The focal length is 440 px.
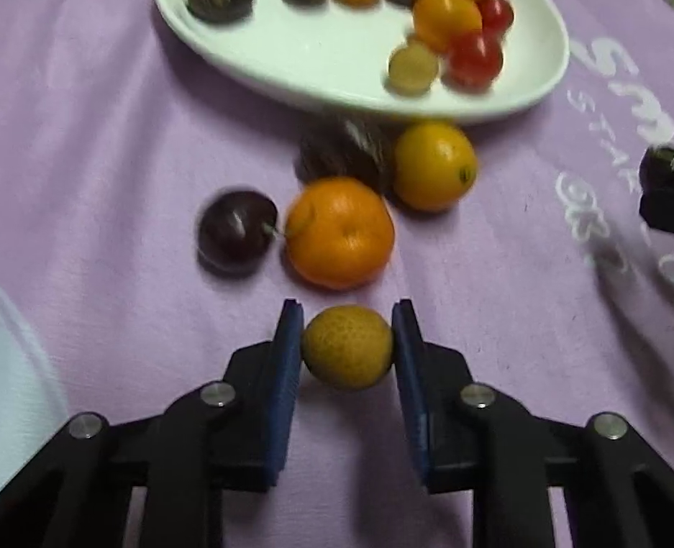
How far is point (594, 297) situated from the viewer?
17.7 cm

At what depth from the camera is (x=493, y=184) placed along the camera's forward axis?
0.645 feet

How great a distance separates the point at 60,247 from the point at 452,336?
15.1 centimetres

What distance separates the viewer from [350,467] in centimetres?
13.5

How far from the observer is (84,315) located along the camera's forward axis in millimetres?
138

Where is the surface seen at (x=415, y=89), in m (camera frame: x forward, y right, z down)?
(0.199, 0.038, -0.089)

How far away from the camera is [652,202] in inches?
5.57

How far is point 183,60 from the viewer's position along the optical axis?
19.7 cm

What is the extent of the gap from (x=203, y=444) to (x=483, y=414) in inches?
1.99

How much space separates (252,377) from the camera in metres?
0.093

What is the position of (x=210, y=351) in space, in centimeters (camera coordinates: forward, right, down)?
(14.5, -4.3, 2.7)

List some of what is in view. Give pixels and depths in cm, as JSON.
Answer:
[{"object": "small tan longan", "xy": [347, 347], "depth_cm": 11.7}]

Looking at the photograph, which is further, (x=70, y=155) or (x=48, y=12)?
(x=48, y=12)

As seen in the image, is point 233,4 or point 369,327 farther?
point 233,4

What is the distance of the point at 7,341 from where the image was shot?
0.420 ft

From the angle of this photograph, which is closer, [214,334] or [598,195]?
[214,334]

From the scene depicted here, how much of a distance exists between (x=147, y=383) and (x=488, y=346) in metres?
0.123

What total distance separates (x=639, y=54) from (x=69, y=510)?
17.60 inches
